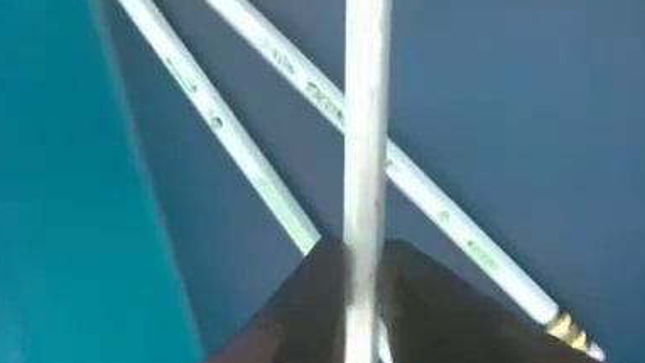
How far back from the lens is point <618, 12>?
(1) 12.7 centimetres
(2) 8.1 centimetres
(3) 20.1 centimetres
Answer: 1
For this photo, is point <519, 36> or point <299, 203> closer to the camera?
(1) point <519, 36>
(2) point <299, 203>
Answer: 1
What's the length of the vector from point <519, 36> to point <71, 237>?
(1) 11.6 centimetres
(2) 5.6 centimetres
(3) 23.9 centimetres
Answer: 1
